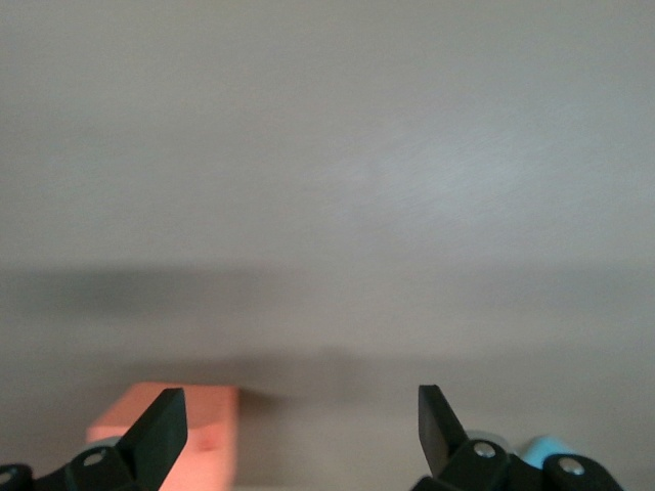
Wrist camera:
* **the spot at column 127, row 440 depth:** 114 millimetres
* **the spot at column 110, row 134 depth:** 247 millimetres
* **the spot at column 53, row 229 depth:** 245 millimetres
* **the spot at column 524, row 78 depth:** 265 millimetres
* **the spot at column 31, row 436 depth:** 247 millimetres
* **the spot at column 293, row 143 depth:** 256 millimetres
